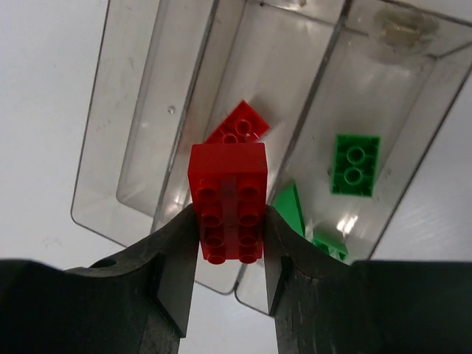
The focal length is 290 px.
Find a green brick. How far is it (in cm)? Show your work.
Location: (355, 165)
Endpoints: (351, 195), (358, 136)
Size in the image = sqrt((358 - 351)^2 + (195 - 136)^2) = 59 px
Actual size ≈ 4.6 cm
Distance from the camera = focal length * actual size / size in the image = 290 * 4.6 / 59 = 22.6 cm
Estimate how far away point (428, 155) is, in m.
0.230
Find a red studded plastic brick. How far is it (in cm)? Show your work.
Location: (226, 172)
Endpoints: (193, 203), (265, 203)
Size in the image = 265 - 193 = 72 px
Actual size ≈ 3.1 cm
Distance from the camera = focal length * actual size / size in the image = 290 * 3.1 / 72 = 12.5 cm
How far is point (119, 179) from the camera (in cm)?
30.1
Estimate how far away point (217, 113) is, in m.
0.263
